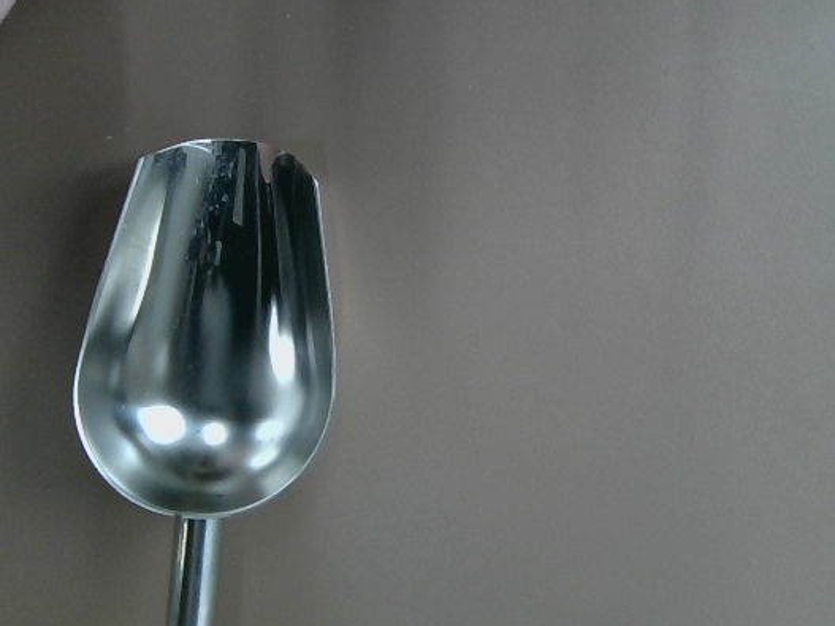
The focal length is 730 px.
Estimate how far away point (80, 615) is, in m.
0.34
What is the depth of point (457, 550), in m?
0.35
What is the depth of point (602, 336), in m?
0.34
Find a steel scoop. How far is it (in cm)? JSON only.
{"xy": [205, 387], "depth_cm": 28.8}
